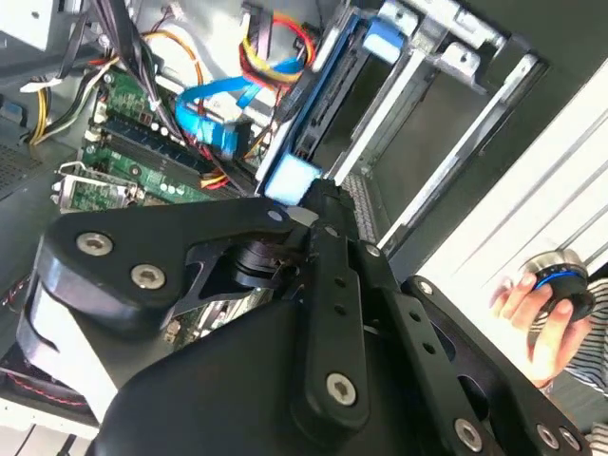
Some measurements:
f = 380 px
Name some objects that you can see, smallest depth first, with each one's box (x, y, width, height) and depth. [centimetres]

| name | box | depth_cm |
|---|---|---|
| blue ribbon cable | [176, 58, 126, 96] | 15.7 |
| green circuit board | [104, 70, 69, 55] | 32.6 |
| green circuit board | [73, 145, 140, 65] | 37.0 |
| green circuit board | [72, 182, 51, 30] | 37.7 |
| green circuit board | [174, 306, 32, 45] | 43.2 |

